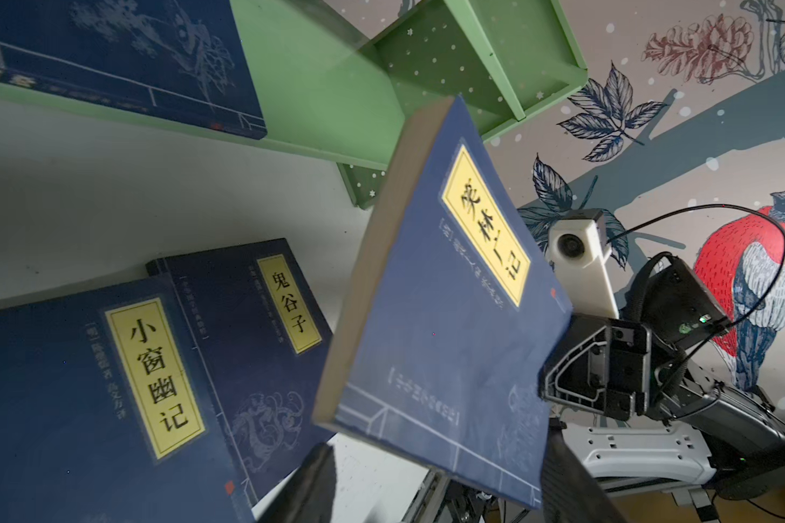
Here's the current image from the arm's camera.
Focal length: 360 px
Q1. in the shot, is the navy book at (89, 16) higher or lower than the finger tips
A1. higher

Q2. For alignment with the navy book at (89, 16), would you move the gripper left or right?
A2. left

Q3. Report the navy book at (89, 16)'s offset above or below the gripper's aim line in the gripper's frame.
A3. 10.0 cm up

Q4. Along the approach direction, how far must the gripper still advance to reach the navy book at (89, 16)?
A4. 11.9 cm

